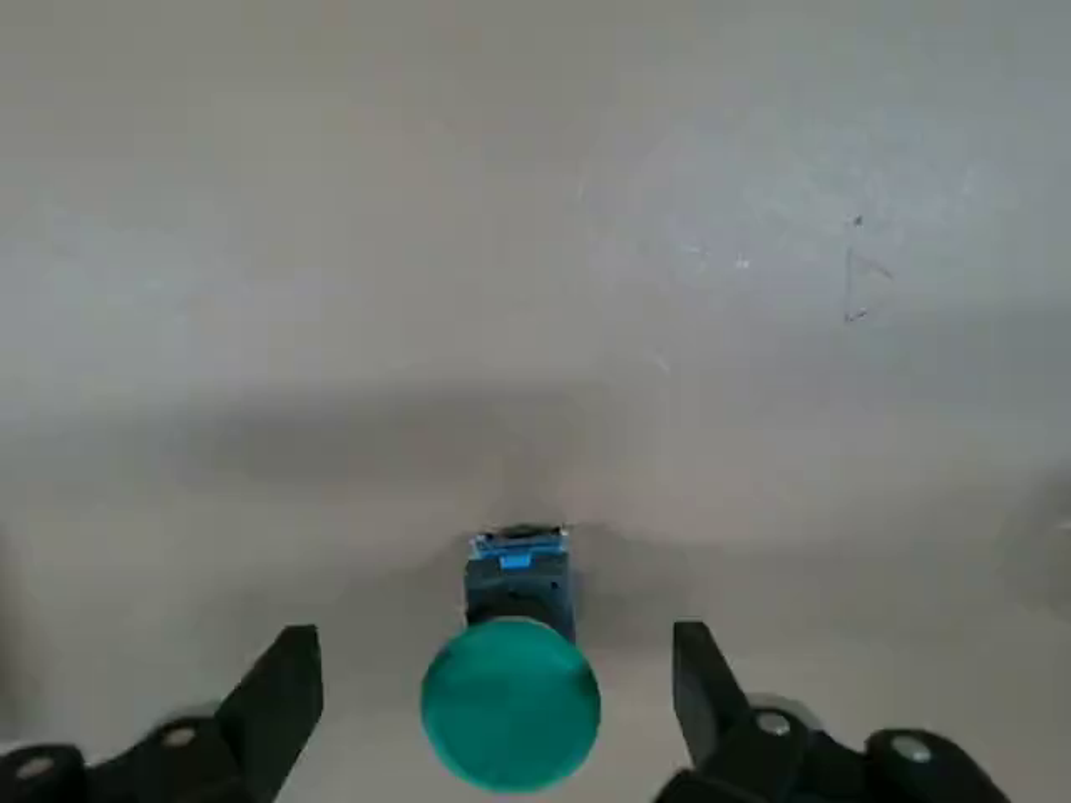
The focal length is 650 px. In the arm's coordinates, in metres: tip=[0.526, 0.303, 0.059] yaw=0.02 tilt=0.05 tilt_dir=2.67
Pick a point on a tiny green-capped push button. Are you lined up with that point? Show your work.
Tiny green-capped push button: at (511, 698)
Where the gripper would land: (502, 631)
Error right in the image ≈ 0.005 m
Error up in the image ≈ -0.004 m
Image right, in the arm's axes = (cos(yaw), sin(yaw)) = (cos(0.02), sin(0.02)) = (1.000, 0.020)
Image up, in the arm's axes = (-sin(yaw), cos(yaw)) = (-0.020, 1.000)
Move = error right * image right + error up * image up = 0.005 * (1.000, 0.020) + (-0.004) * (-0.020, 1.000) = (0.005, -0.004) m
Target = tip + move = (0.526, 0.303) + (0.005, -0.004) = (0.531, 0.299) m
Length of the move = sqrt(0.005^2 + (-0.004)^2) = 0.006 m
Lined up (within 0.02 m)? 0.006 < 0.02, so yes
